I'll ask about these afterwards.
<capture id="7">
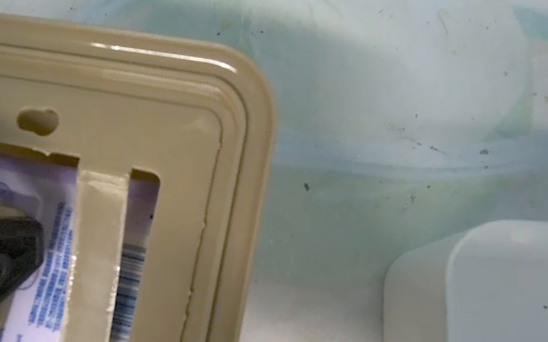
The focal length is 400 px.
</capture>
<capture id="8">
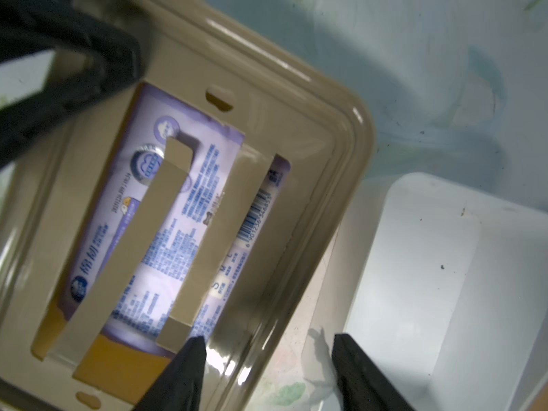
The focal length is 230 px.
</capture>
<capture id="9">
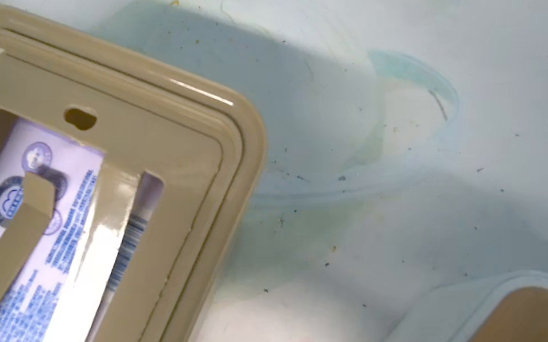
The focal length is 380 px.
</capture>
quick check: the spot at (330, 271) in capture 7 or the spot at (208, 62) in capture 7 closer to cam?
spot at (208, 62) in capture 7
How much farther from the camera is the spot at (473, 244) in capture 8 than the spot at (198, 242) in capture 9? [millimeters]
81
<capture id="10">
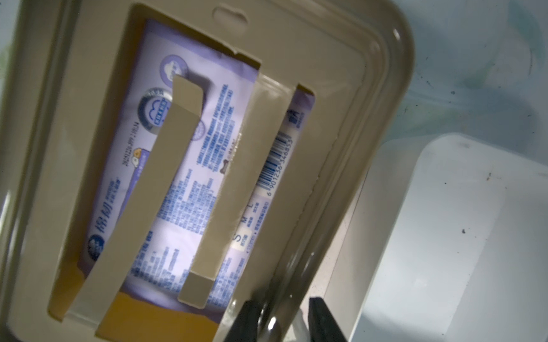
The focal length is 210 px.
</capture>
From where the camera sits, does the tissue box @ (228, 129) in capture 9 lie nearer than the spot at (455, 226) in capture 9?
yes
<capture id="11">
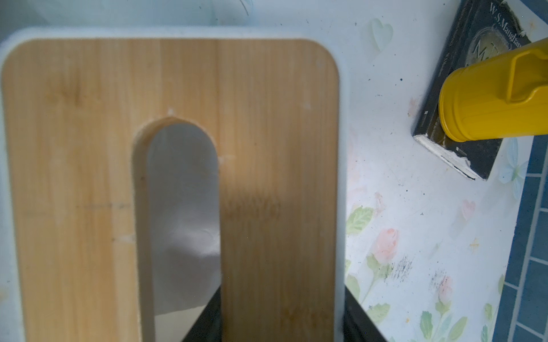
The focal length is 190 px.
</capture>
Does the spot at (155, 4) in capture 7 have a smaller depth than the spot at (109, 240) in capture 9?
no
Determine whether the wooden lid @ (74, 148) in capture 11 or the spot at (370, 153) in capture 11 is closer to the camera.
wooden lid @ (74, 148) in capture 11
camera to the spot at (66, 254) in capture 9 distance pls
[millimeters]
138
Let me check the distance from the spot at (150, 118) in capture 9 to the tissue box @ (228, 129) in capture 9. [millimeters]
31
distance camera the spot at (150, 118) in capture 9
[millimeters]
147
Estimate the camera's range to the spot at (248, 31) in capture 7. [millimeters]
230
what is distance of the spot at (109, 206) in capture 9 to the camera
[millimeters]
139
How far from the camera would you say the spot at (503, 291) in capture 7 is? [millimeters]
202
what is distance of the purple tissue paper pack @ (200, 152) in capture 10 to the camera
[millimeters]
99
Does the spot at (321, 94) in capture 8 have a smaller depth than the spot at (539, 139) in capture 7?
yes
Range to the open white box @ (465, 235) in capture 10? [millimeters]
186
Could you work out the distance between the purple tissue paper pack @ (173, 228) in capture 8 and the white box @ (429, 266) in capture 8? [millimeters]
217
